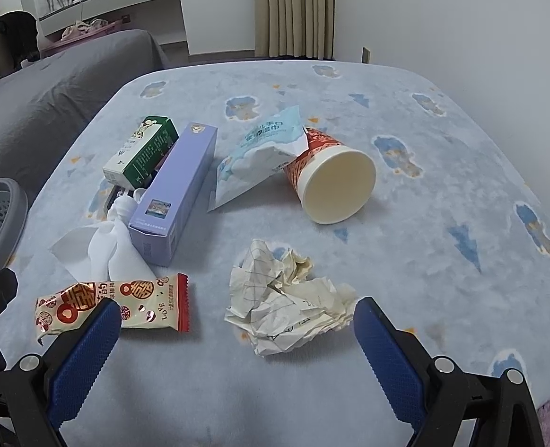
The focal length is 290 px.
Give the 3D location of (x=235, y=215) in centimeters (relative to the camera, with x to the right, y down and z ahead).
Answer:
(-3.6, -0.7, 26.4)

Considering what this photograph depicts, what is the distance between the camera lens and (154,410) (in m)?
0.149

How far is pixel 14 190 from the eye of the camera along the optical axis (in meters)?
0.261

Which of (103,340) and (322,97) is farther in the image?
(322,97)

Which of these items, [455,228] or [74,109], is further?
[74,109]

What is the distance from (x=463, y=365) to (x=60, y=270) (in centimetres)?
35.5

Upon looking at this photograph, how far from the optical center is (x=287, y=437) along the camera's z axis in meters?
0.144

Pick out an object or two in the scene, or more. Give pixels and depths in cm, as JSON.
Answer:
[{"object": "red-patterned snack wrapper", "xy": [149, 304], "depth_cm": 17.6}, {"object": "crumpled white paper ball", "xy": [285, 300], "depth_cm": 17.1}, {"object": "white tissue", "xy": [103, 248], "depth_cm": 20.3}]

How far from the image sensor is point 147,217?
7.83 inches

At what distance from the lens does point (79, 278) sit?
0.210m

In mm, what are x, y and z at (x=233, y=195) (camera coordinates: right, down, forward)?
(-37, -26, 260)

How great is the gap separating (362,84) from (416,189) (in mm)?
297

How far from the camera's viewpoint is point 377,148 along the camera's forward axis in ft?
1.122

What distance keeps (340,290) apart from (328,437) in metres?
0.098

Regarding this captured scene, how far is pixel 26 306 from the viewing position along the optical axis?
0.185m

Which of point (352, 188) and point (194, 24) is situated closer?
point (352, 188)

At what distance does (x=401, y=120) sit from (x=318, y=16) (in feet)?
5.455

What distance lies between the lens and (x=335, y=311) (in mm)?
173
